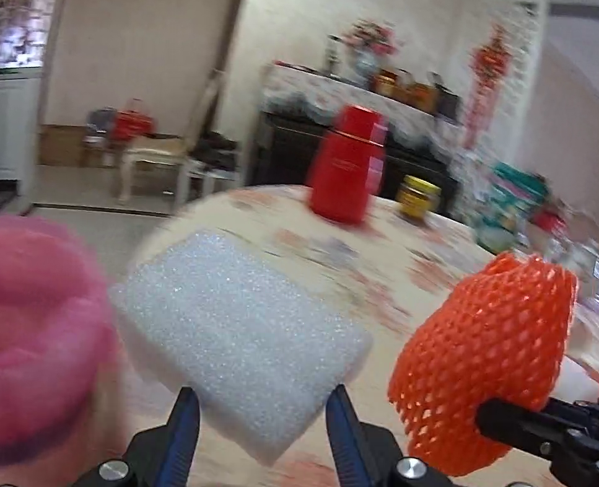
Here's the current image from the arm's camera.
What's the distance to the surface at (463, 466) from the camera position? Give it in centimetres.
14.8

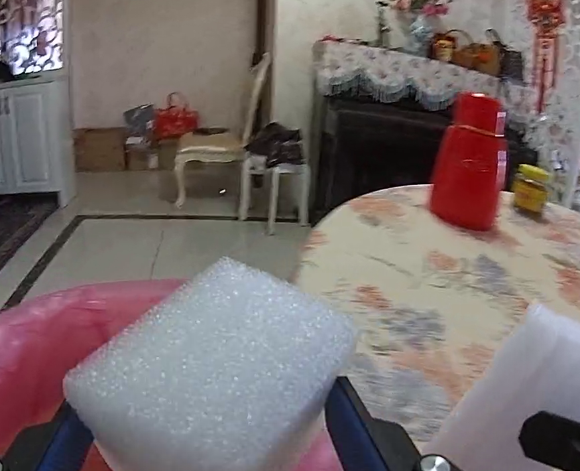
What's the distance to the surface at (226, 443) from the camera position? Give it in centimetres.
8.1

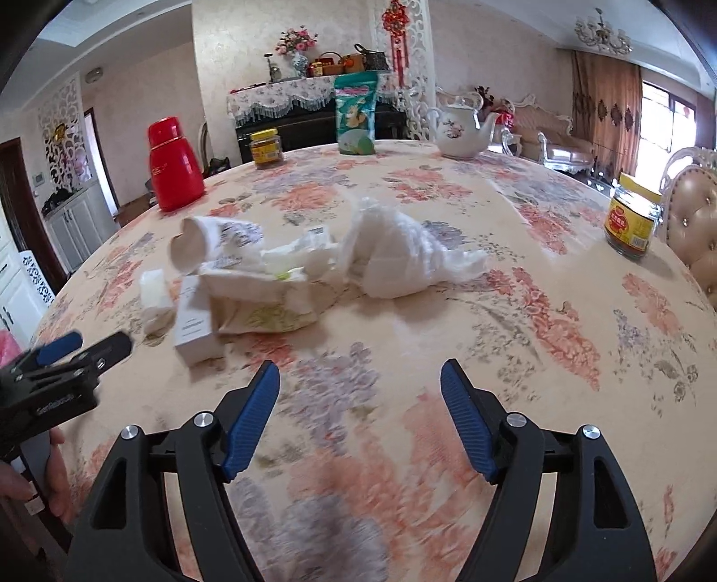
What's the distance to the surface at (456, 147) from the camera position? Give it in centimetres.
57.4

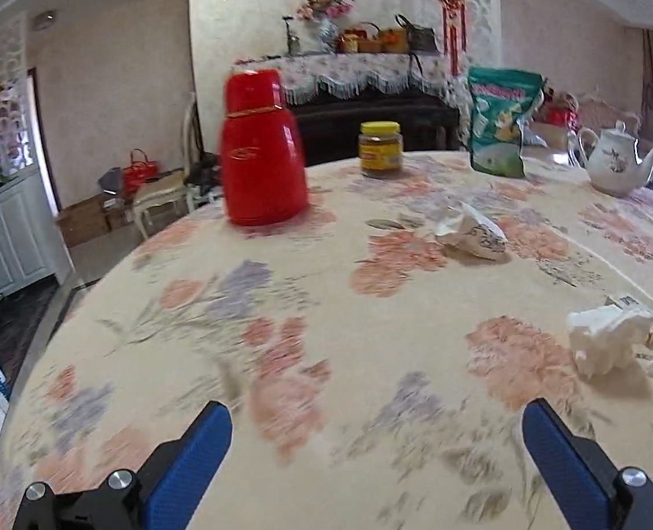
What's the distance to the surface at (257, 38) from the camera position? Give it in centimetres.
216.5

